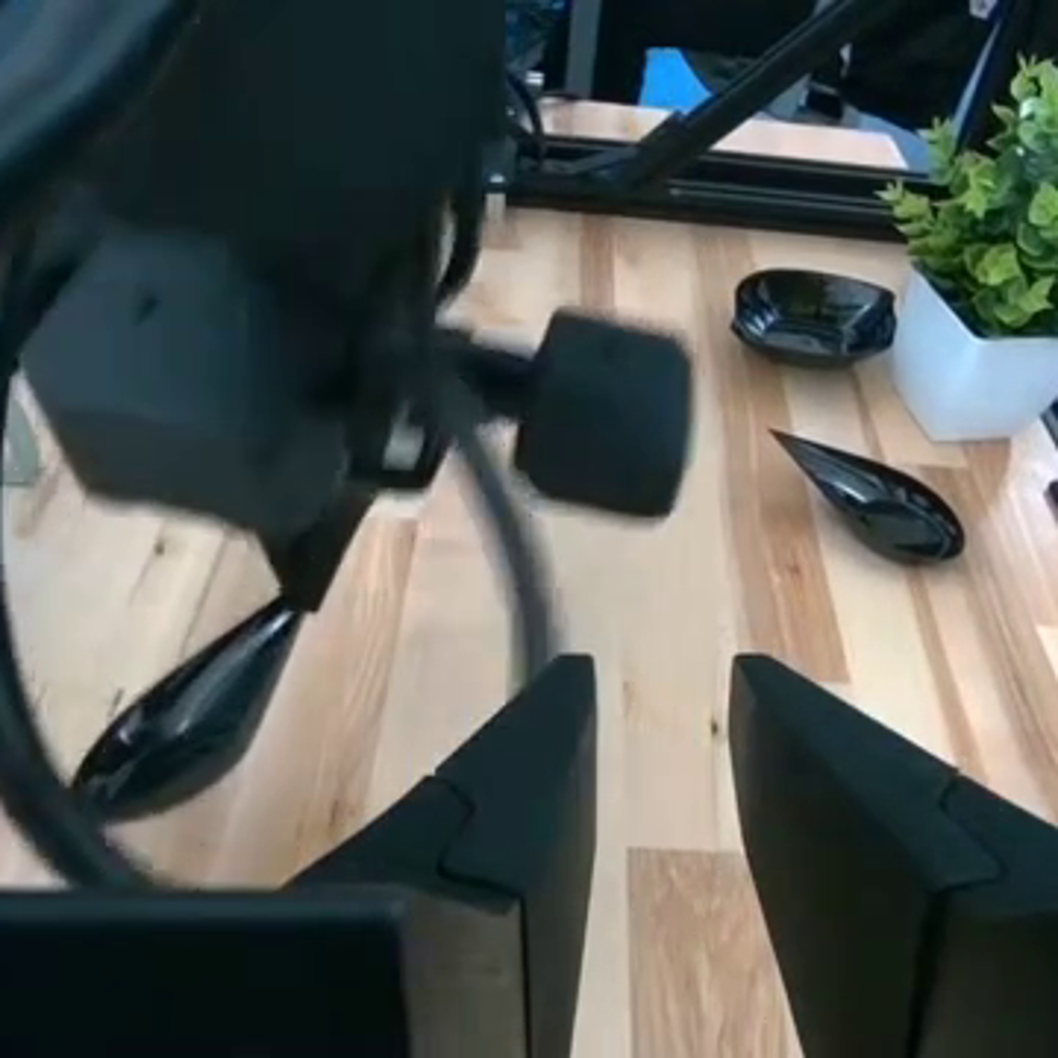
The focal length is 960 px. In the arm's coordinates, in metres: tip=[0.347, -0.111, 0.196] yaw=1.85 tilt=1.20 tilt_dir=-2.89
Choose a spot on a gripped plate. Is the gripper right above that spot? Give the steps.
Gripped plate: pixel (195, 706)
Going straight down, the gripper lands: below the picture
Error right in the picture: about -0.116 m
Error up in the picture: about 0.107 m
Picture right, in the arm's axes = (cos(yaw), sin(yaw)) = (cos(1.85), sin(1.85)) = (-0.276, 0.961)
Picture up, in the arm's axes = (-sin(yaw), cos(yaw)) = (-0.961, -0.276)
Move = error right * picture right + error up * picture up = -0.116 * (-0.276, 0.961) + 0.107 * (-0.961, -0.276) = (-0.071, -0.141) m
Goal = tip + move = (0.347, -0.111) + (-0.071, -0.141) = (0.276, -0.252) m
Distance to move = sqrt((-0.071)^2 + (-0.141)^2) = 0.158 m
Lined up (within 0.02 m)? 0.158 >= 0.02, so no
